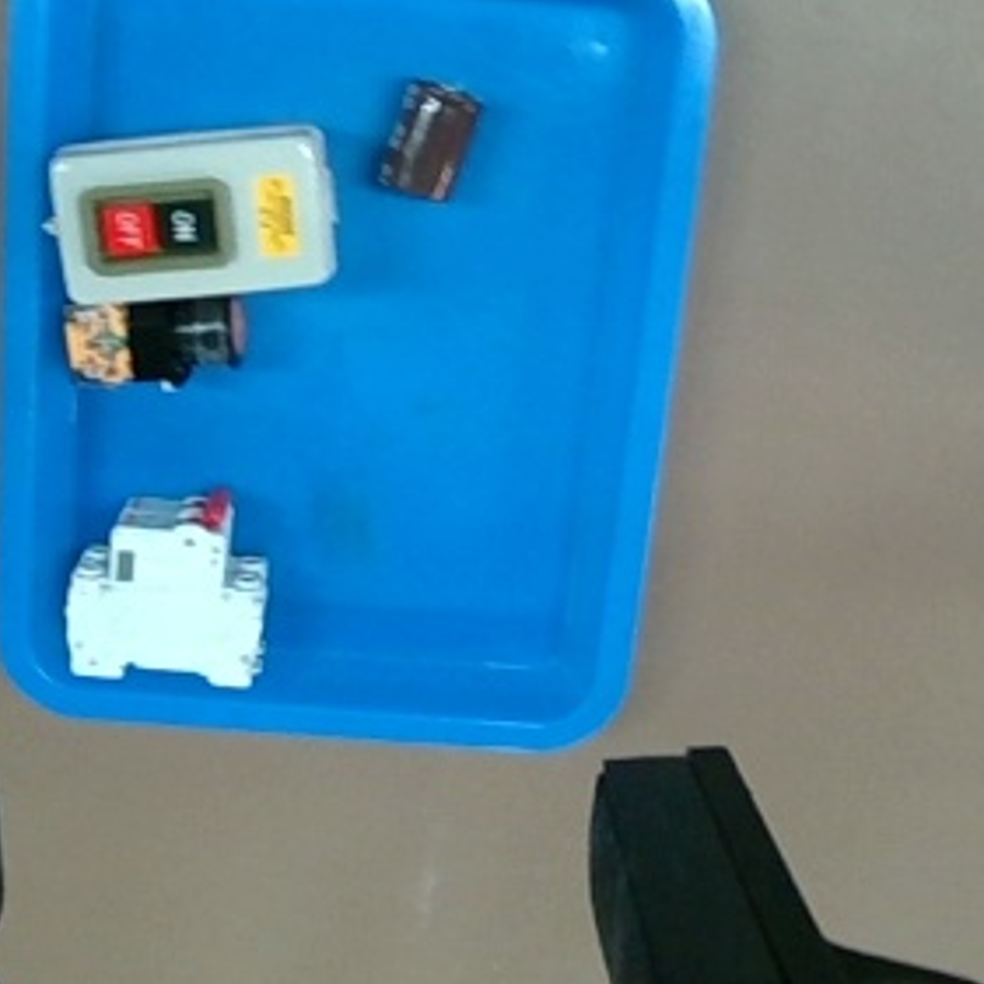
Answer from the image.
If the cream plastic switch box at x=218, y=211 and the blue tray at x=435, y=428 were both measured, the longer would be the blue tray.
Since the blue tray at x=435, y=428 won't move, the cream plastic switch box at x=218, y=211 must go to the right in the image to meet it.
The answer for where the blue tray at x=435, y=428 is vertically in the image relative to the cream plastic switch box at x=218, y=211 is down.
